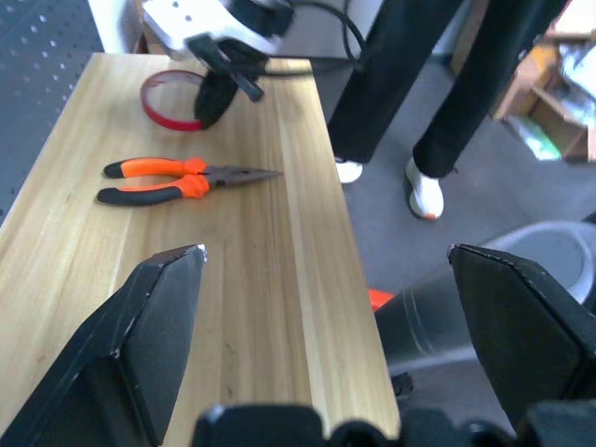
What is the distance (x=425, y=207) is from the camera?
1.254 meters

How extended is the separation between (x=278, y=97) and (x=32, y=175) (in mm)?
257

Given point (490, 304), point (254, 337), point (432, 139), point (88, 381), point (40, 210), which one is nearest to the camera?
point (88, 381)

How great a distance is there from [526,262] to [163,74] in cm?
45.3

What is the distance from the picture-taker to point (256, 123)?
0.388 metres

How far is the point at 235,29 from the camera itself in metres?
0.291

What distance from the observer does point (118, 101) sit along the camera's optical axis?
0.399 m

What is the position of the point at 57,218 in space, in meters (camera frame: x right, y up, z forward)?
(-0.193, 0.006, 0.293)

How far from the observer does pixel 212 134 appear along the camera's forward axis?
1.219 feet

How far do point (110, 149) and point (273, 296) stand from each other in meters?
0.221

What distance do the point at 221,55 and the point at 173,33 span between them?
3.9 centimetres

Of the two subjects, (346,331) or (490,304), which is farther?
(346,331)

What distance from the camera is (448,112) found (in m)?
1.124

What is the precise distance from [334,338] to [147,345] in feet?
0.638

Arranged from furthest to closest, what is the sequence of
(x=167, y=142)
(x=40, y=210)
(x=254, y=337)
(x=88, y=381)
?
(x=167, y=142) > (x=40, y=210) > (x=254, y=337) > (x=88, y=381)

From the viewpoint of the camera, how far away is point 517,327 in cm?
7.5

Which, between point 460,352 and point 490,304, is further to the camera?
point 460,352

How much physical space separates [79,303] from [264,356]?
5.23 inches

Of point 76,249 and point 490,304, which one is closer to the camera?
point 490,304

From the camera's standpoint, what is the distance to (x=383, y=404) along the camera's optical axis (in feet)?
0.742

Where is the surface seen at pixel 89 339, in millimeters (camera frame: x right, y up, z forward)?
(-35, -19, 62)

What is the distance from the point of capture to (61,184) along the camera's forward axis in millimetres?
316

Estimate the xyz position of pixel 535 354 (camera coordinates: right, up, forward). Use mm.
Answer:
(46, -25, 69)
